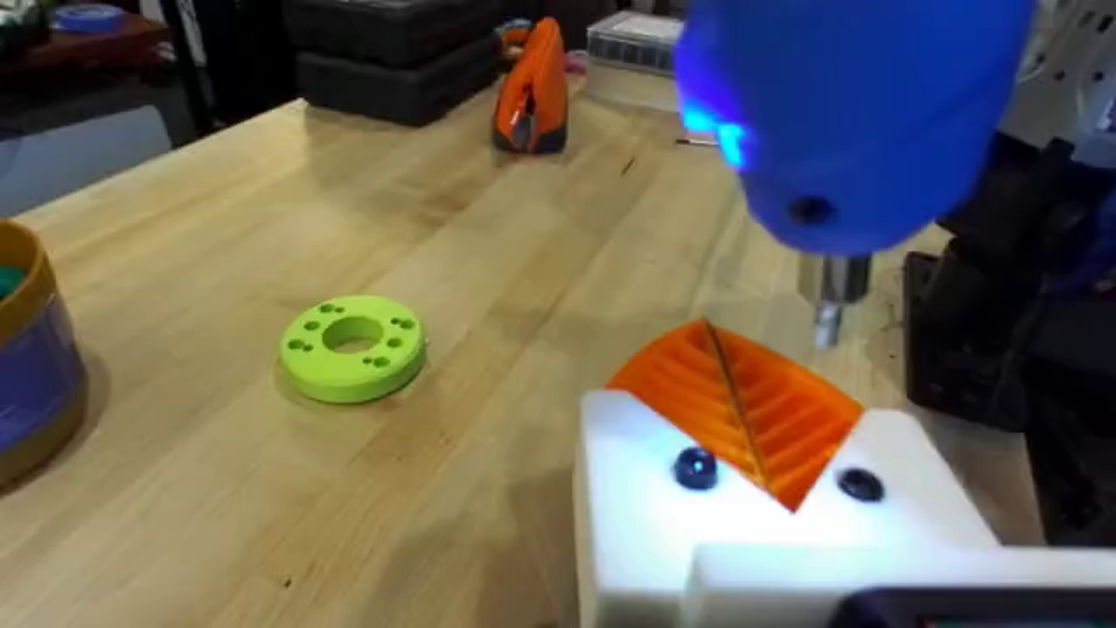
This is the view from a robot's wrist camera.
[INFO] the round green disc at pixel [354, 341] breadth (cm): 8.8
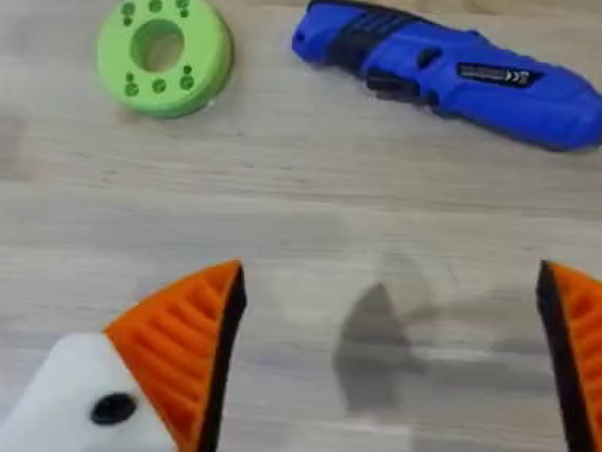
[INFO] the green disc breadth (cm): 8.7
